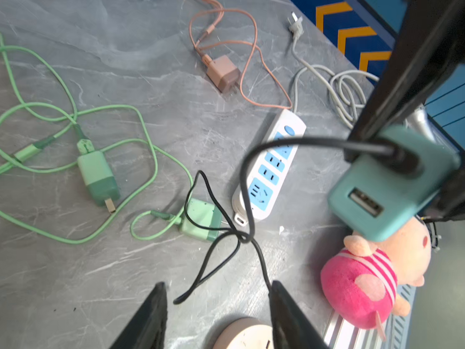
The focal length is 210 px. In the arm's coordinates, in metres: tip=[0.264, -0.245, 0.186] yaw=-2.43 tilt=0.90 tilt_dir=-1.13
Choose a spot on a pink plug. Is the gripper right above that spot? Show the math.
Pink plug: at (222, 74)
Going straight down, the gripper lands at: (172, 275)
Error right in the picture ≈ 0.053 m
Error up in the picture ≈ 0.277 m
Picture right, in the arm's axes = (cos(yaw), sin(yaw)) = (cos(-2.43), sin(-2.43)) = (-0.757, -0.653)
Picture up, in the arm's axes = (-sin(yaw), cos(yaw)) = (0.653, -0.757)
Move = error right × picture right + error up × picture up = 0.053 × (-0.757, -0.653) + 0.277 × (0.653, -0.757) = (0.141, -0.244) m
Target = tip + move = (0.264, -0.245) + (0.141, -0.244) = (0.405, -0.489) m
Length of the move = √(0.141² + (-0.244)²) = 0.282 m
Lined up (within 0.02 m)? 0.282 ≥ 0.02, so no
